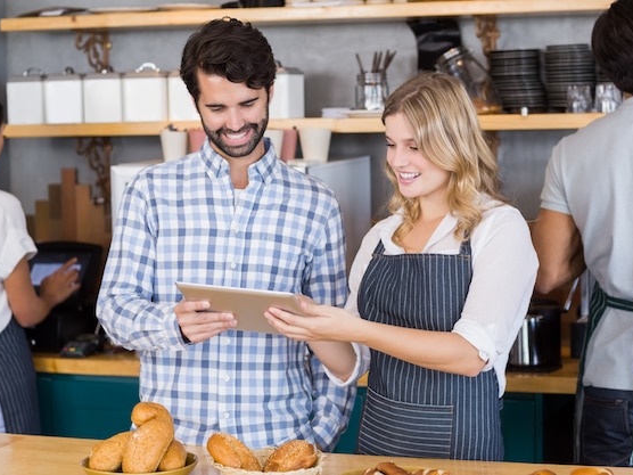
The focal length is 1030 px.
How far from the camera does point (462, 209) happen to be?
204 centimetres

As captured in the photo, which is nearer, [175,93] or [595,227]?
[595,227]

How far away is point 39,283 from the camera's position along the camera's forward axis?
3543 millimetres

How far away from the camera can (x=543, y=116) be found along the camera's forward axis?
326 cm

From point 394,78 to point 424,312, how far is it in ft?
6.12

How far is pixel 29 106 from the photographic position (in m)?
3.68

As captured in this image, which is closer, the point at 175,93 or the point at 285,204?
the point at 285,204

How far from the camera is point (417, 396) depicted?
206 cm

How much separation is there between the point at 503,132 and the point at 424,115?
1.74m

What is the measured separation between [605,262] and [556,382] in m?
0.61

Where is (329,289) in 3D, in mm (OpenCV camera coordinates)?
(29, 117, 2301)

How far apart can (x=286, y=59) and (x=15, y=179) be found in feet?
4.03

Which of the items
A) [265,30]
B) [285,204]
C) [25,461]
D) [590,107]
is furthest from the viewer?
[265,30]

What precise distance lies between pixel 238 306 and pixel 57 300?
1.63 meters

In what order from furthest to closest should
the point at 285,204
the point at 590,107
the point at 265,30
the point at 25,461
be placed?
the point at 265,30 > the point at 590,107 > the point at 285,204 > the point at 25,461

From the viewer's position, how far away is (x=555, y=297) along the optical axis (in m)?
3.52

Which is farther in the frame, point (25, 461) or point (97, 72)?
point (97, 72)

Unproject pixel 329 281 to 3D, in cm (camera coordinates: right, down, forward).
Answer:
(3, 10, 230)

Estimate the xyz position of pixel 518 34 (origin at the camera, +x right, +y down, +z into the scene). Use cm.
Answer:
(71, -71, 363)

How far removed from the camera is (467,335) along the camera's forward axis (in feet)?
6.14

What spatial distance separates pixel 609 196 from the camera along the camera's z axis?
2.41 metres

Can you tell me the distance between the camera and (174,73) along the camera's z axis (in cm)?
352

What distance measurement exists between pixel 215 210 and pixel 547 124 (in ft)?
4.65
